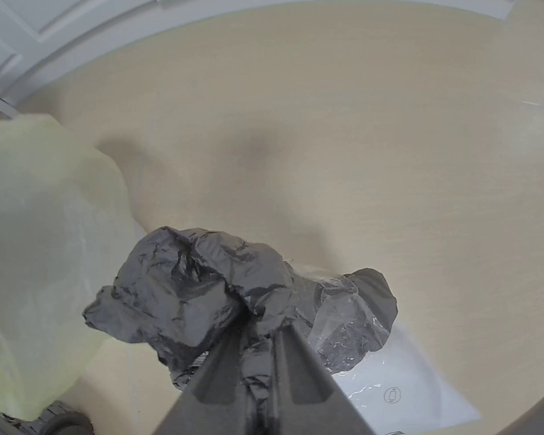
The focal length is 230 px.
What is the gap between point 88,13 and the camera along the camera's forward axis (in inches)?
11.23

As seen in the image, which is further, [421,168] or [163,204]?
[163,204]

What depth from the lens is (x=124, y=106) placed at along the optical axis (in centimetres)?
36.3

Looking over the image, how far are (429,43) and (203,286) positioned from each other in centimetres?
50.6

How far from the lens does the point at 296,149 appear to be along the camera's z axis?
0.971 ft

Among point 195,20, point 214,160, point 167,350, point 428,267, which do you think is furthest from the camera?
point 195,20

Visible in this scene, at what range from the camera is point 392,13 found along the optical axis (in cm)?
31.7

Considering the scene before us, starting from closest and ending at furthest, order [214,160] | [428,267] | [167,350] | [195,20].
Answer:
1. [167,350]
2. [428,267]
3. [214,160]
4. [195,20]

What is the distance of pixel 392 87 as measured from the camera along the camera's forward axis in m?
0.291

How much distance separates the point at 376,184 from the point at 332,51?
236mm

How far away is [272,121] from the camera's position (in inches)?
12.15

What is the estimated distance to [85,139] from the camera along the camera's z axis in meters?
0.361

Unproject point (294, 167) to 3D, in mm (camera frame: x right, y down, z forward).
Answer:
(30, -64, 293)

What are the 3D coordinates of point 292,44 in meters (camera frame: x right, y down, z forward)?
(0.041, -0.295, 0.328)

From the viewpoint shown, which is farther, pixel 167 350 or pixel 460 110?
pixel 460 110

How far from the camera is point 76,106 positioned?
0.397 m

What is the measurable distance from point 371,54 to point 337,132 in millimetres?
168

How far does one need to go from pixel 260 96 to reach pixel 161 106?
0.180 meters

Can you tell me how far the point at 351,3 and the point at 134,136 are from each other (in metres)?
0.500

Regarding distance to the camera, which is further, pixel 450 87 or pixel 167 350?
pixel 450 87

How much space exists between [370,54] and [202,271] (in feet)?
1.341

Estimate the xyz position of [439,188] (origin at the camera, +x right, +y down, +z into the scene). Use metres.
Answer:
(0.218, -0.034, 0.260)

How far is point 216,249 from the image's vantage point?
80 millimetres
